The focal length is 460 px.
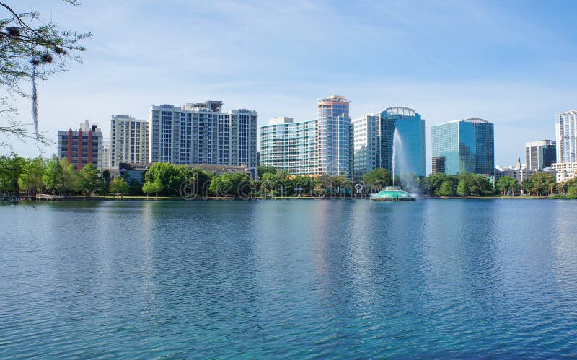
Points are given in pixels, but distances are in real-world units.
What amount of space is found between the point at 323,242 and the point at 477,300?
22.5 metres

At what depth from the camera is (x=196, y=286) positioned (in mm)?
26438

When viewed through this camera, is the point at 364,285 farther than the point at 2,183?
Yes

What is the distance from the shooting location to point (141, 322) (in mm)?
20062

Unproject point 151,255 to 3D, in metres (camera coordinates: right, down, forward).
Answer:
(-10.98, 6.09, 36.75)

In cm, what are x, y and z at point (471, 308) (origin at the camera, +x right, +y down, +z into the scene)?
(900, 632, 2250)

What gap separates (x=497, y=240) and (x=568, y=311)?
27795mm

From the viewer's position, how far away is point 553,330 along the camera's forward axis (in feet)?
63.9

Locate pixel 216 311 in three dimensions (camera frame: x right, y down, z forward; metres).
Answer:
(-3.40, 6.23, 21.69)

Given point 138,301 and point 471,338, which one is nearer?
point 471,338

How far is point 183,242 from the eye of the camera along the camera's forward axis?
45.5 metres

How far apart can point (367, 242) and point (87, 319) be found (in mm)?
30466

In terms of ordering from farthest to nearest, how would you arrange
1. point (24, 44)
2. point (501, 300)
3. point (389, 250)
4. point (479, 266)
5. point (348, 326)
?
point (389, 250) → point (479, 266) → point (501, 300) → point (348, 326) → point (24, 44)

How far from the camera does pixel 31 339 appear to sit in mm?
17781

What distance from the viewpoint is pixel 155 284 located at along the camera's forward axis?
2681 centimetres

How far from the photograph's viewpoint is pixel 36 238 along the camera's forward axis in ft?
152

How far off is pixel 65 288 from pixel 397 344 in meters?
18.5

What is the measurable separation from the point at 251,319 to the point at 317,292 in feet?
19.2

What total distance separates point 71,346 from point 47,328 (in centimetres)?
271

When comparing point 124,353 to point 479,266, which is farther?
point 479,266

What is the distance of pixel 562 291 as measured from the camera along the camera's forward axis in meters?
25.8

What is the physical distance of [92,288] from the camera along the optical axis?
84.5 feet

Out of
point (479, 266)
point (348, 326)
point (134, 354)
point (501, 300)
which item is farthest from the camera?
point (479, 266)
